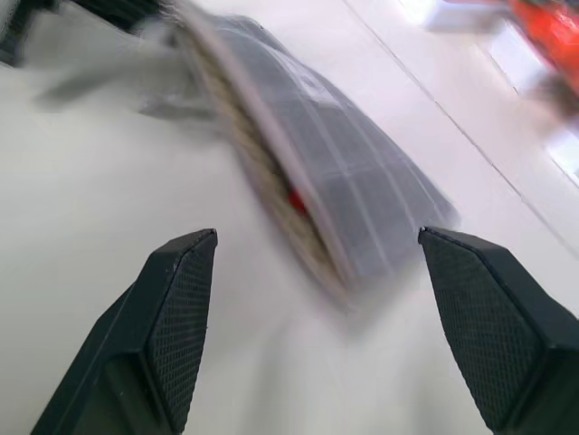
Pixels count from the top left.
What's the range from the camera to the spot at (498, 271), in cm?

~7.0 cm

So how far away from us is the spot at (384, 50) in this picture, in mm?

~348 mm

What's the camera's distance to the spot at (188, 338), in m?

~0.075 m

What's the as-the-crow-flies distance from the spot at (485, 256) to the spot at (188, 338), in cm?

~6.5 cm

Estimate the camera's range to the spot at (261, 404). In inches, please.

~5.6 in

